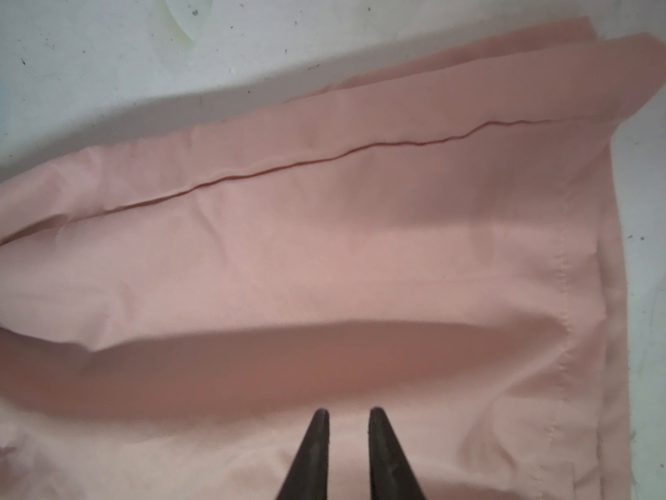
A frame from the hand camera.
**Can you measure the point at (644, 336) to the point at (653, 164)? Give it in cm. Reply in plain English.**
About 8.9 cm, straight-line.

**Say the depth of the point at (653, 164). Give it in cm. Reply in plain English.**
It's about 13.9 cm away.

**Which sits closer to the camera, the point at (622, 181) or the point at (193, 90), in this frame? Reply in plain English.**
The closer one is the point at (622, 181).

**How far away does the point at (238, 158) sit from the point where this was shot? Give it in cm. Reply in plain English.**
Roughly 17.7 cm.

**how far is the point at (193, 90) from the point at (273, 276) in real life
Give it in cm. Reply in plain English.**
12.4 cm

**Estimate the camera's range to the point at (273, 276). Give it in cm. Reply in plain English.**
The point at (273, 276) sits about 17.5 cm away.

